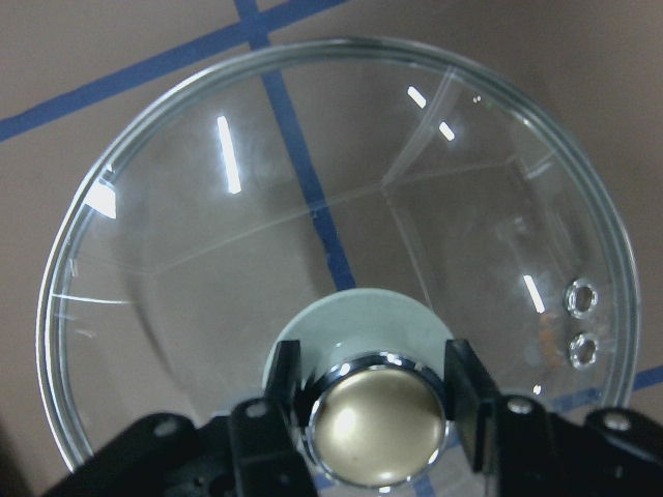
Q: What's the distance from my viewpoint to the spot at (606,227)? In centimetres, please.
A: The spot at (606,227) is at a depth of 19.8cm.
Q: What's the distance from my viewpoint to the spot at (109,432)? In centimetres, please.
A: The spot at (109,432) is at a depth of 25.2cm.
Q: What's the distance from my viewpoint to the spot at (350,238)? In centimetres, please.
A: The spot at (350,238) is at a depth of 26.5cm.
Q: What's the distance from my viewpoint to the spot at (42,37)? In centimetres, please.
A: The spot at (42,37) is at a depth of 24.6cm.
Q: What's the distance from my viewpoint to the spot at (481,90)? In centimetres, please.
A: The spot at (481,90) is at a depth of 19.2cm.
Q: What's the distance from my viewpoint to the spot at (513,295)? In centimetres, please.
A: The spot at (513,295) is at a depth of 25.0cm.
